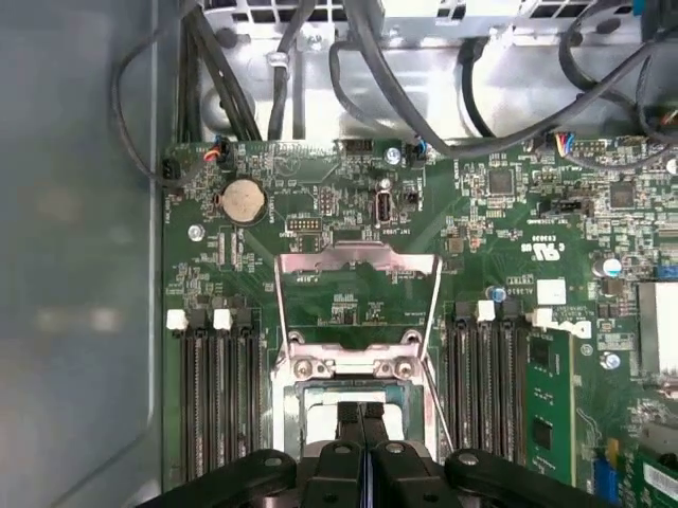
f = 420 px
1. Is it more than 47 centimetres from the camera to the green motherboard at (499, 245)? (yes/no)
No
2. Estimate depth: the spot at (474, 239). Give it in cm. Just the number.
19.8
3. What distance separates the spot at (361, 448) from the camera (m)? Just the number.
0.116
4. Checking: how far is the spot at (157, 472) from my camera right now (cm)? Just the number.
19.5
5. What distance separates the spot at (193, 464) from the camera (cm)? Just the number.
19.4
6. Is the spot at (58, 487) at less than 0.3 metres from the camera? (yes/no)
Yes
